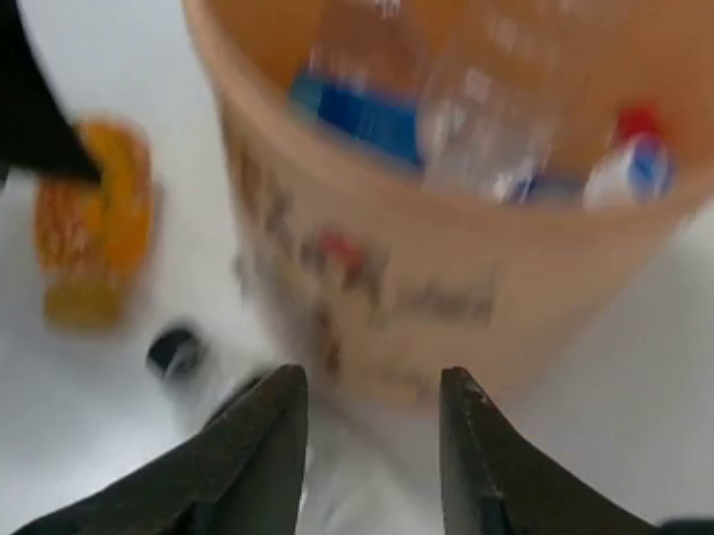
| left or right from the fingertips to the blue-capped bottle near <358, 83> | Left |
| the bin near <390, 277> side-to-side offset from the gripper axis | Right 0.1 cm |
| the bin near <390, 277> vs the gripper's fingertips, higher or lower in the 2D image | Higher |
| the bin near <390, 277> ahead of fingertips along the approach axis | 10.8 cm |
